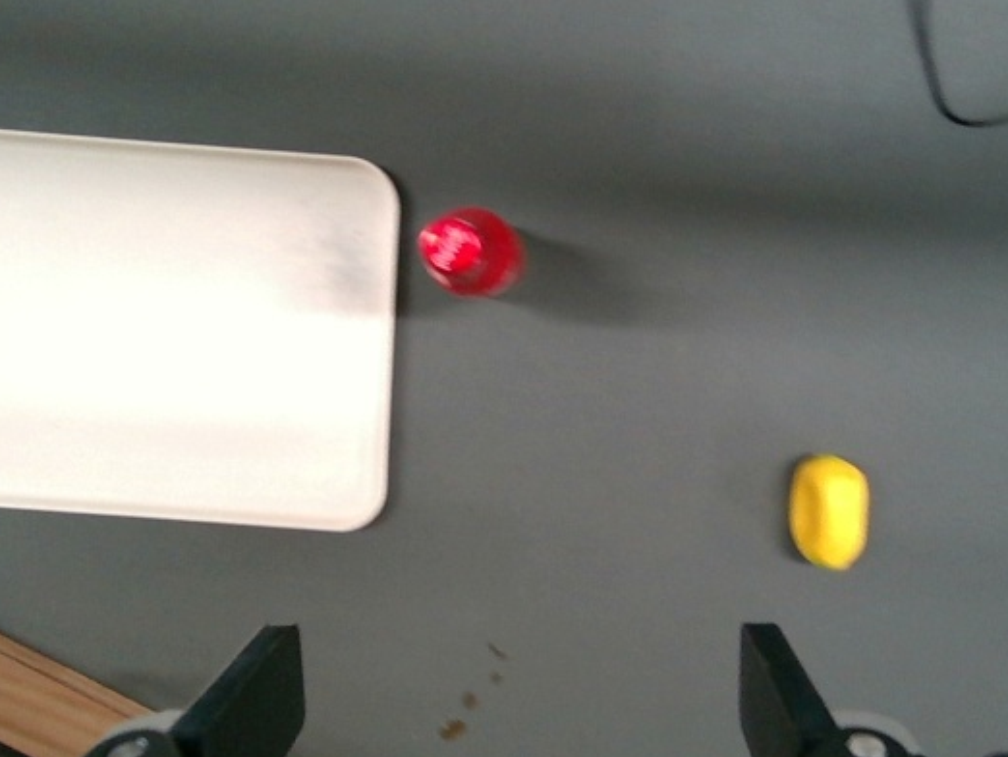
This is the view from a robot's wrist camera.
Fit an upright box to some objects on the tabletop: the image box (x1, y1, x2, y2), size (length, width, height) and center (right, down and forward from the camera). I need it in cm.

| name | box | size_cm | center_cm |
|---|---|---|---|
| red bottle | [419, 207, 525, 297] | [4.4, 4.3, 18.2] | [-1.0, -7.1, 44.5] |
| yellow plastic object | [788, 456, 869, 570] | [7.8, 4.8, 4.9] | [22.9, 9.3, 52.0] |

